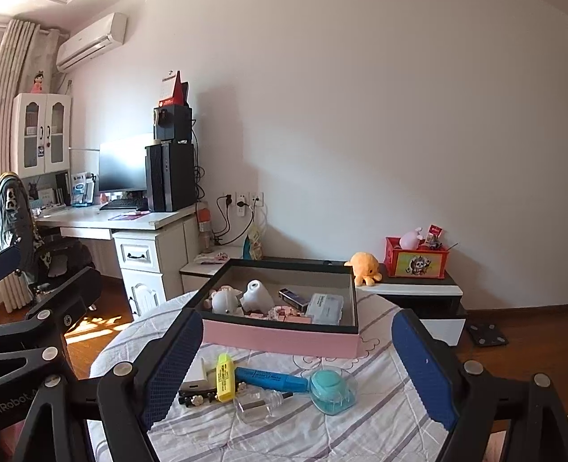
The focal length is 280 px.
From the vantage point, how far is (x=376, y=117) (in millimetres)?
1412

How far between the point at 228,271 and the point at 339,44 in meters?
1.474

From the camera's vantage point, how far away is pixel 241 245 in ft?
5.574

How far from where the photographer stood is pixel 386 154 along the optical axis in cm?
145.0

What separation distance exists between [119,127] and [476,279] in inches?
109.34

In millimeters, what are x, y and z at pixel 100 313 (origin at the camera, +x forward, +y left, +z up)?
(1644, 1364, -595)

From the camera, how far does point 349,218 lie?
1.574 m

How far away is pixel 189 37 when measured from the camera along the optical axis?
1.475m

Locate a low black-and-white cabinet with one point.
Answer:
[417, 291]

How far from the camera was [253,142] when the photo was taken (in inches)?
61.98

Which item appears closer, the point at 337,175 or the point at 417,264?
the point at 417,264

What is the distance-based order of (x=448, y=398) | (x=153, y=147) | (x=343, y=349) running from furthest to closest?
1. (x=153, y=147)
2. (x=343, y=349)
3. (x=448, y=398)

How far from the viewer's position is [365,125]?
143.5 cm

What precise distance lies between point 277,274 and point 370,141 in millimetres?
1141

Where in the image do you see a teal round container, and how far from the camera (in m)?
[332,390], 0.289 m

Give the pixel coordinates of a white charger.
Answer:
(194, 374)

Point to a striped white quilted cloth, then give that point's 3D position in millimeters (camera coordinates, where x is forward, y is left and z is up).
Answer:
(301, 461), at (211, -15, -239)

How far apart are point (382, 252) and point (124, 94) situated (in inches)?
84.89

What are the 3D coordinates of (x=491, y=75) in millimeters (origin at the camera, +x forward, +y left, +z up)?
(1173, -1306, 1014)

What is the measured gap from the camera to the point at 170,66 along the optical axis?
1.548m

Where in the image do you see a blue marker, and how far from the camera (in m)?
(272, 379), 0.330 m

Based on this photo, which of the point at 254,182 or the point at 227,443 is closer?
the point at 227,443

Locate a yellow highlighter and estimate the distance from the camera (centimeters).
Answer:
[225,376], 31.3 centimeters
